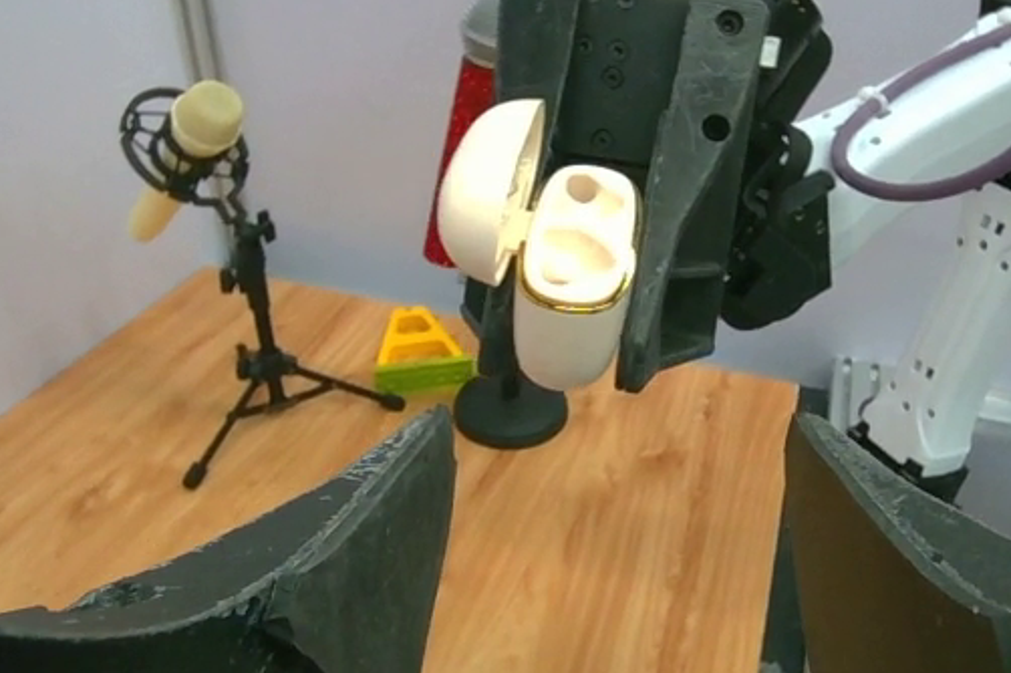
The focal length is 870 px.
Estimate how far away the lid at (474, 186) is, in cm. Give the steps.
Actual size ≈ 1.8 cm
Edge pixels: (442, 181), (530, 195)
Size in pixels = √((530 − 442)² + (195 − 181)²) = 89 px
Distance = focal length × actual size ÷ size in pixels = 870 × 1.8 ÷ 89 = 17.6 cm
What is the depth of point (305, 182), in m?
1.004
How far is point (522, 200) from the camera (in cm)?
17.5
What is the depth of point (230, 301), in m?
0.970
